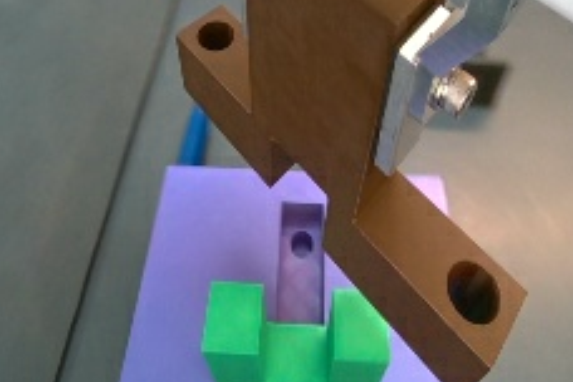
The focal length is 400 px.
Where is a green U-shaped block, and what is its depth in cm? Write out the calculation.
Location: (242, 350)
Endpoints: (204, 339), (388, 350)
Size in pixels = √((388 − 204)² + (350 − 339)²) = 184 px
Actual size ≈ 9.7 cm
Depth = focal length × actual size ÷ size in pixels = 400 × 9.7 ÷ 184 = 21.1 cm
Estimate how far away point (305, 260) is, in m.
0.312
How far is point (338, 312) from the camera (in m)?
0.218
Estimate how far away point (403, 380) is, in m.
0.252
